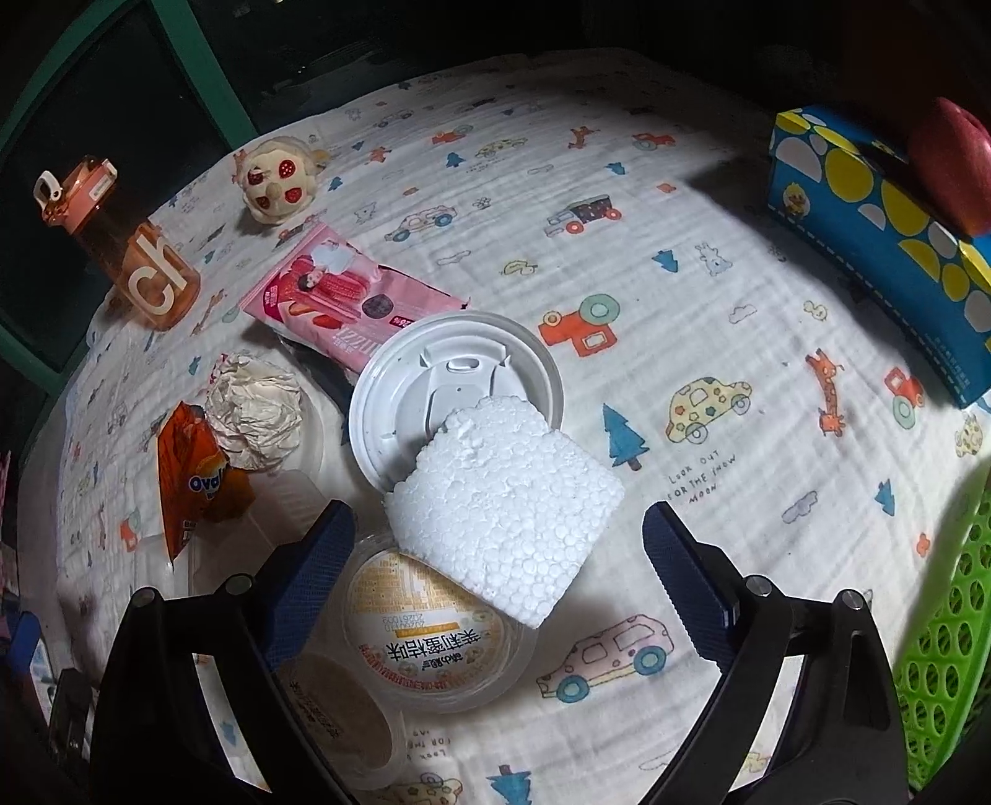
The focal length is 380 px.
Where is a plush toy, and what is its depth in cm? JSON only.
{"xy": [277, 177], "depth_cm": 25.9}
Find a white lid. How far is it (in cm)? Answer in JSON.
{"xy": [456, 359], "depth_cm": 18.5}
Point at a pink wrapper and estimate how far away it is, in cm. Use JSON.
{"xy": [332, 300], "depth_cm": 20.2}
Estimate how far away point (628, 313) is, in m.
0.187
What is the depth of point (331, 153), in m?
0.369
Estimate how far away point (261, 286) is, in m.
0.197
